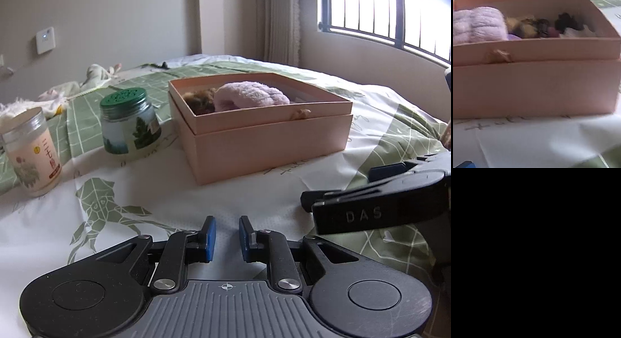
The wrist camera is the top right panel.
What's the range from the camera to the pink cardboard box @ (503, 85)? -> 0.167 meters
Point (492, 73) — depth? -> 0.161 meters
Guess how far point (620, 75) is from the lens. -> 0.161 meters
